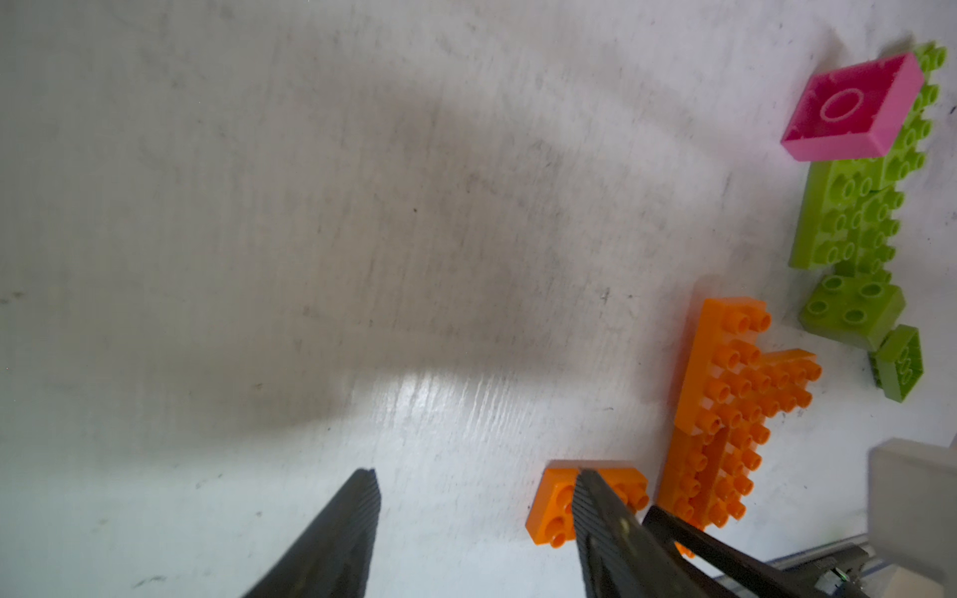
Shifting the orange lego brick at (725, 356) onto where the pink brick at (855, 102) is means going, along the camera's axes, 0.049m to the right, 0.103m up and 0.009m back.
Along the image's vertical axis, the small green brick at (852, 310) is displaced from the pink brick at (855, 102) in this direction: down.
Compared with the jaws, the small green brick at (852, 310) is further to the right in the image.
